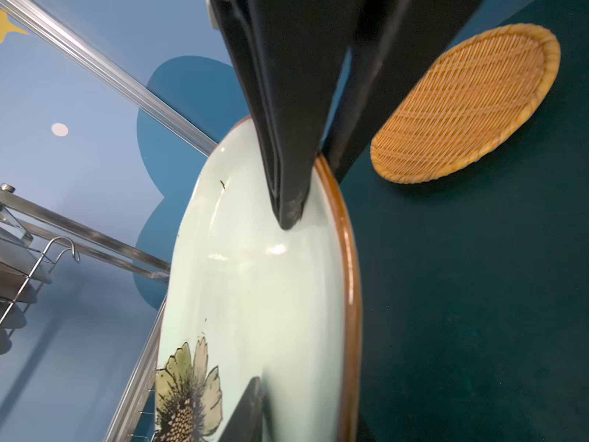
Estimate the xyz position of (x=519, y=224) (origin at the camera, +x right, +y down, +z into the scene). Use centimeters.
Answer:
(17.9, 0.3, 19.8)

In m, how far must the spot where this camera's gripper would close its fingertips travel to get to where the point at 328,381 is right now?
0.040

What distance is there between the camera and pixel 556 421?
0.136 metres

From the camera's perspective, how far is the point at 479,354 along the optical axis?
0.175 m

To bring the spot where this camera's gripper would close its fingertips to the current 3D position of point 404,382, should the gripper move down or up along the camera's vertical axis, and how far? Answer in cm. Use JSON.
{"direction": "down", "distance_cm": 7.0}

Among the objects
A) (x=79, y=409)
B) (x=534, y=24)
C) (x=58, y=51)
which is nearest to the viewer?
(x=534, y=24)

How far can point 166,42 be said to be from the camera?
50.1 cm

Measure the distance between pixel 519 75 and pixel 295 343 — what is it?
12.67 inches

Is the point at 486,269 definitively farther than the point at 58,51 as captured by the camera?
No

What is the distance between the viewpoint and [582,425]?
0.129 meters

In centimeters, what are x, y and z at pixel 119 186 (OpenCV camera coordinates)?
(-38.5, -7.0, 54.5)

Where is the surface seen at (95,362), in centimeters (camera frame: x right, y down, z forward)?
(-37.9, 25.2, 44.8)

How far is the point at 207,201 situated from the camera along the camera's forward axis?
184 mm

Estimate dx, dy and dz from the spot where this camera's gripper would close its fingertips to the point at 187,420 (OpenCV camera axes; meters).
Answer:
(-0.060, 0.048, 0.041)

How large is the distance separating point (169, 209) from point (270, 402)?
600mm

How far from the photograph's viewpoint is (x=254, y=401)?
0.246ft

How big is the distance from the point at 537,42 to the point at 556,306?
0.234 m

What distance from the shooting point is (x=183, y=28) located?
0.473m

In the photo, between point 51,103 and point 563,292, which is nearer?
point 563,292

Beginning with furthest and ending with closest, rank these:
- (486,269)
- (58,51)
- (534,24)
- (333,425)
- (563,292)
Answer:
(58,51)
(534,24)
(486,269)
(563,292)
(333,425)

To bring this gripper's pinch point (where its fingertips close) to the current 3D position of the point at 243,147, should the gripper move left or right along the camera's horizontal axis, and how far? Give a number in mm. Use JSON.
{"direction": "left", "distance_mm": 30}

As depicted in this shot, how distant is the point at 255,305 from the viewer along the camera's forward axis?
0.376ft

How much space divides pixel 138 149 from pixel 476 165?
0.649m

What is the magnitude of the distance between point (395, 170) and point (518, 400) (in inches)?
8.86

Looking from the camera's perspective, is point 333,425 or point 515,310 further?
point 515,310

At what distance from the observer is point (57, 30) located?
0.508 m

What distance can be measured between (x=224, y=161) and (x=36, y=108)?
575 mm
